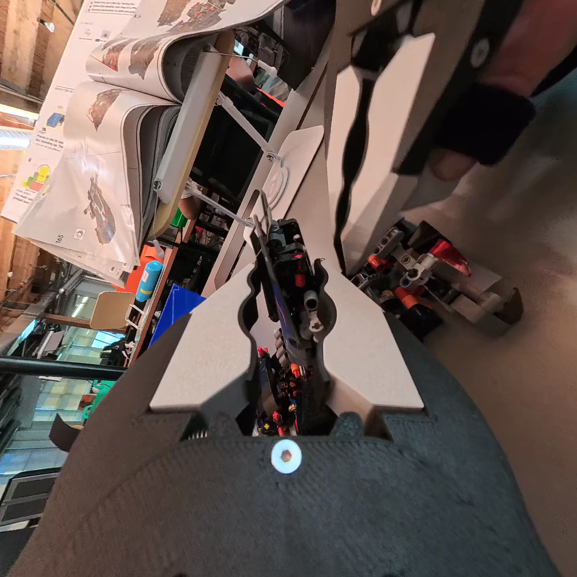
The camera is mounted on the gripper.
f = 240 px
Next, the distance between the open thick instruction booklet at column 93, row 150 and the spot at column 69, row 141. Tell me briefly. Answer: roughly 87 mm
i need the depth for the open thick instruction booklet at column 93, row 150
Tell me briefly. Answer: 308 mm or so.
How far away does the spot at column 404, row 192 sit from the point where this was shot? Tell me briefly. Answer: Depth: 105 mm.
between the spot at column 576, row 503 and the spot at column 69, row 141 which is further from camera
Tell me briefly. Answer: It's the spot at column 69, row 141.
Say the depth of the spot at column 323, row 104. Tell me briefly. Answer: The depth is 396 mm.
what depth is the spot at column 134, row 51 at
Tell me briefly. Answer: Looks like 294 mm.
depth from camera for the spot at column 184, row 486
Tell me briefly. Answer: Its depth is about 45 mm.
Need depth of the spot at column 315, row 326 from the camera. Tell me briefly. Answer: Roughly 117 mm.
